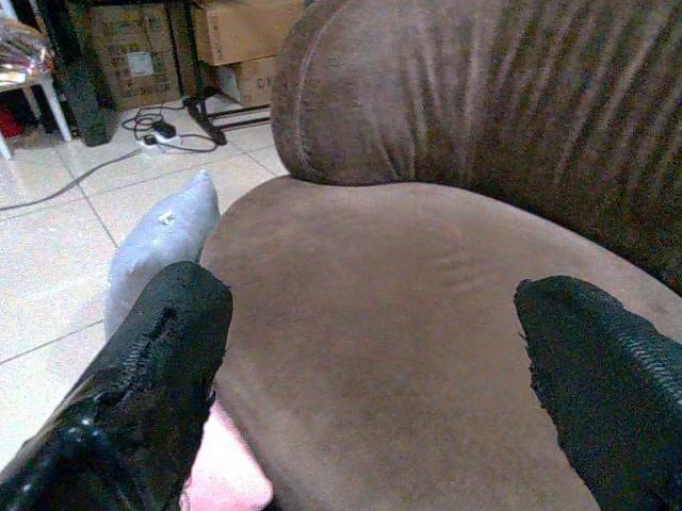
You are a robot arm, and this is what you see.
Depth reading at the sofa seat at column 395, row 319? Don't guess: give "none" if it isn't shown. approximately 418 millimeters
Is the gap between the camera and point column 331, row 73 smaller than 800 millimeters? yes
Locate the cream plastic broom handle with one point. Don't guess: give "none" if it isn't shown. none
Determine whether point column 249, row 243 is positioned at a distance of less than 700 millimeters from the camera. yes
